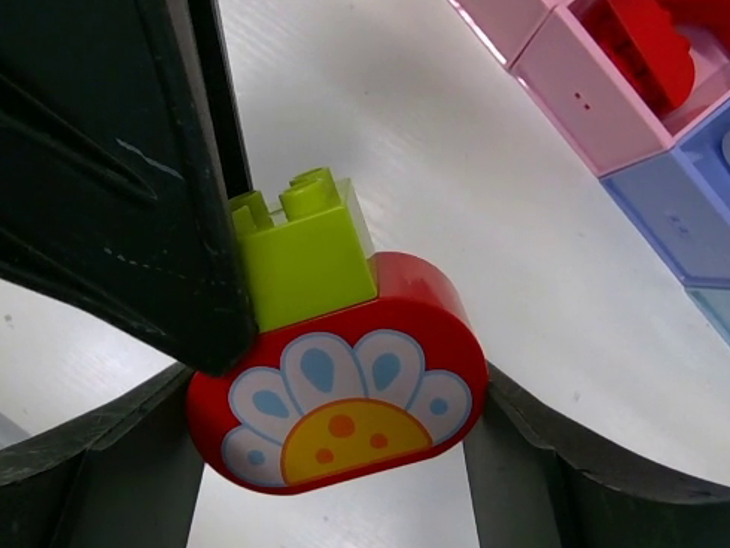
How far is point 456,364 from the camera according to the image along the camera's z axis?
116 mm

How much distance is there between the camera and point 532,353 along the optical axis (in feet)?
1.024

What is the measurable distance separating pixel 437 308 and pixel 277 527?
0.247 m

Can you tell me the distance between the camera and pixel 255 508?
0.313 m

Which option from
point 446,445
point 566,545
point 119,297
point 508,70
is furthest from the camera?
point 508,70

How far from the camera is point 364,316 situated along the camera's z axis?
11.2 cm

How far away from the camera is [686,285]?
311 mm

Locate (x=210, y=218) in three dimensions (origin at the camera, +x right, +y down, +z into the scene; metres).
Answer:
(-0.026, -0.009, 0.097)

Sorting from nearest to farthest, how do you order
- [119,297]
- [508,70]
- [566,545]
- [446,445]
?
[566,545]
[119,297]
[446,445]
[508,70]

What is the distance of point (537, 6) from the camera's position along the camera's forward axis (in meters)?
0.246

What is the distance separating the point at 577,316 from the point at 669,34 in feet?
0.468

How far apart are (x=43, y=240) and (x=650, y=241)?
298 millimetres

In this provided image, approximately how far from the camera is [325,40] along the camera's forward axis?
31.1 cm

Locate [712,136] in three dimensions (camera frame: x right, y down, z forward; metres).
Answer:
(0.182, -0.072, 0.308)

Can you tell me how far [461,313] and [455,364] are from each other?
0.034ft

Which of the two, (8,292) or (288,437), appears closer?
(288,437)

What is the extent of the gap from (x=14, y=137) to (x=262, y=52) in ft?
0.809

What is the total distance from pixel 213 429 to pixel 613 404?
0.842 ft

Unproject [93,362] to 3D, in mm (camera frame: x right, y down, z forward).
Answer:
(-147, 48, 312)

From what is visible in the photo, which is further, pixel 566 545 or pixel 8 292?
pixel 8 292

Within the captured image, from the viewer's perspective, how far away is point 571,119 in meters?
0.297

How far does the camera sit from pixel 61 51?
3.17 inches
